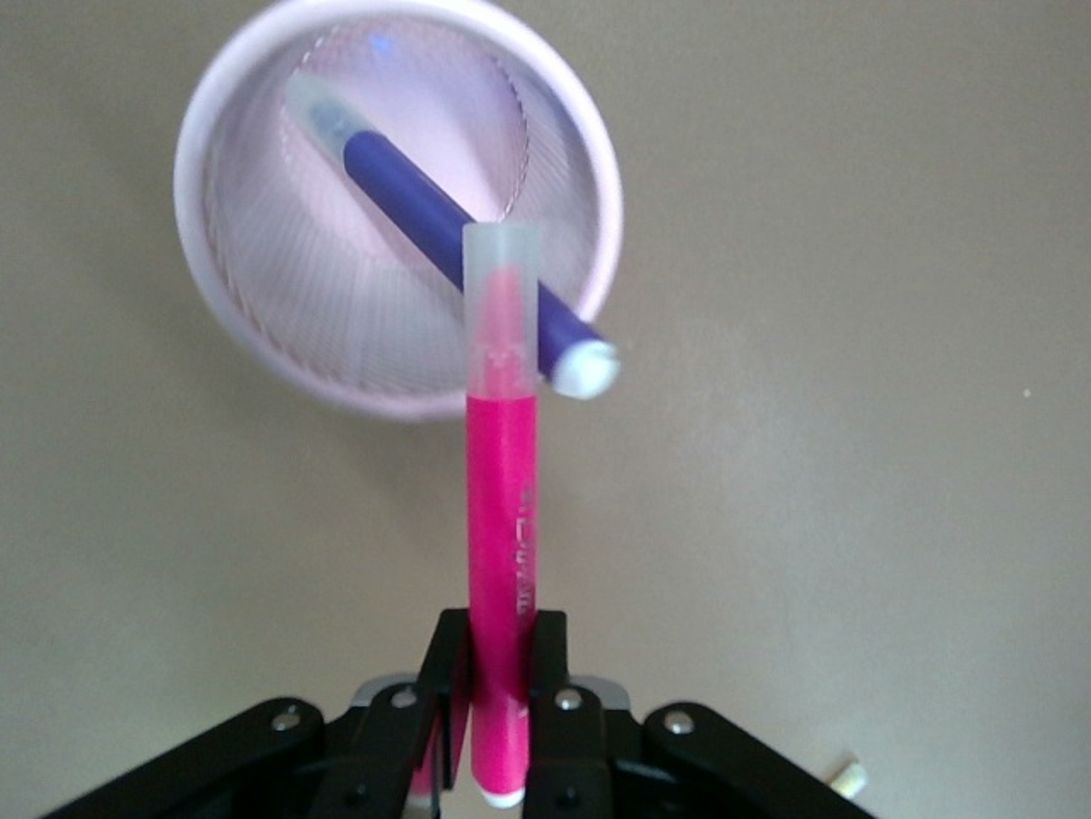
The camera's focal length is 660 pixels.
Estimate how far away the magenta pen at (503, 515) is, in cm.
14.1
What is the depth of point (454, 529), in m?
0.31
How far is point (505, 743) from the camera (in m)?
0.14
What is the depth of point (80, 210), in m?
0.21
